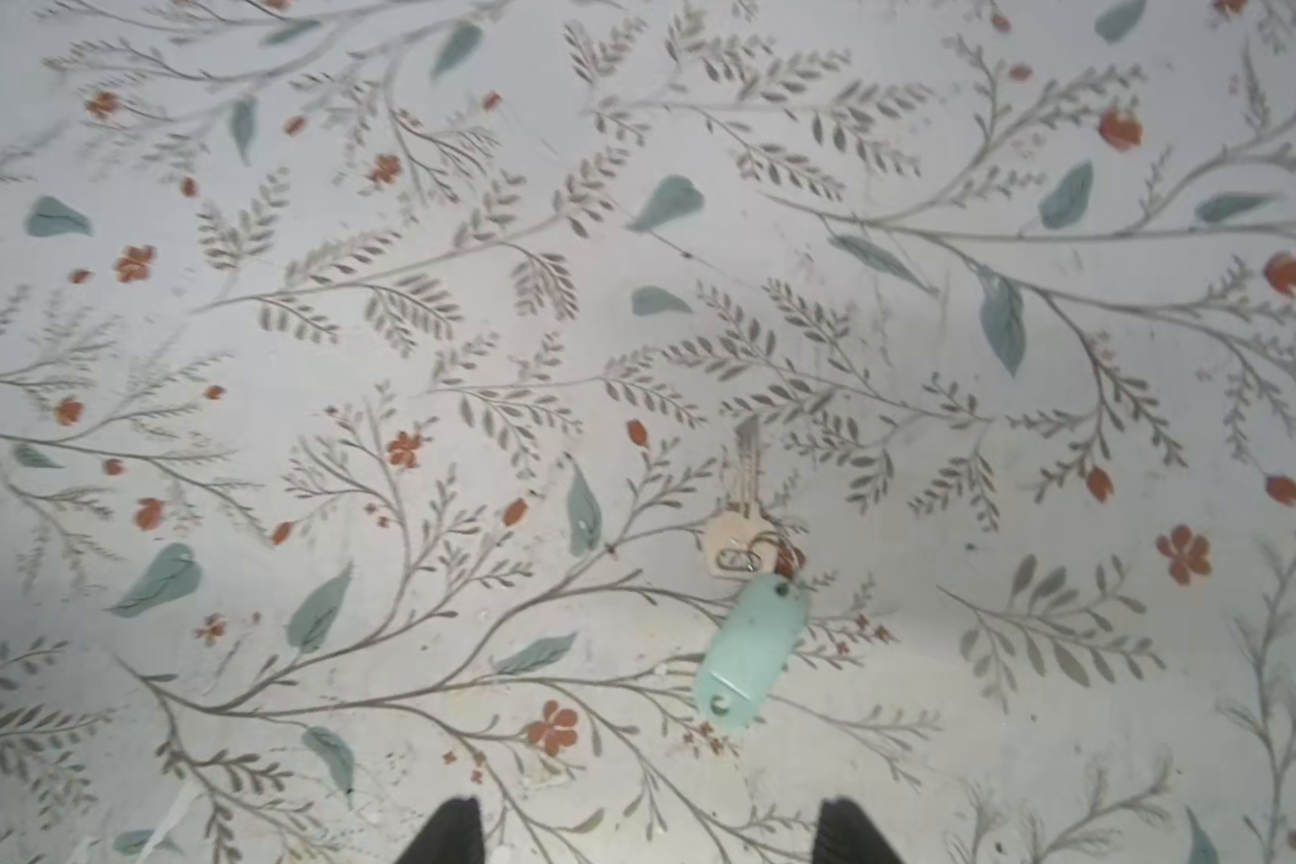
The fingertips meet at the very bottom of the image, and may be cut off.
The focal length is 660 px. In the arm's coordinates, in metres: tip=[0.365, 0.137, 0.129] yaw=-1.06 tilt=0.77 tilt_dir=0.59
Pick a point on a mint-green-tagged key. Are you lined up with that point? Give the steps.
Mint-green-tagged key: pixel (753, 648)
Where the gripper would land, going straight down: (672, 750)
Error right in the picture ≈ 0.026 m
Error up in the picture ≈ 0.029 m
Picture right, in the arm's axes = (cos(yaw), sin(yaw)) = (cos(-1.06), sin(-1.06)) = (0.489, -0.872)
Picture up, in the arm's axes = (-sin(yaw), cos(yaw)) = (0.872, 0.489)
Move = error right * picture right + error up * picture up = 0.026 * (0.489, -0.872) + 0.029 * (0.872, 0.489) = (0.038, -0.008) m
Goal = tip + move = (0.365, 0.137) + (0.038, -0.008) = (0.403, 0.129) m
Distance to move = sqrt(0.038^2 + (-0.008)^2) = 0.039 m
Lined up (within 0.02 m)? 0.039 >= 0.02, so no
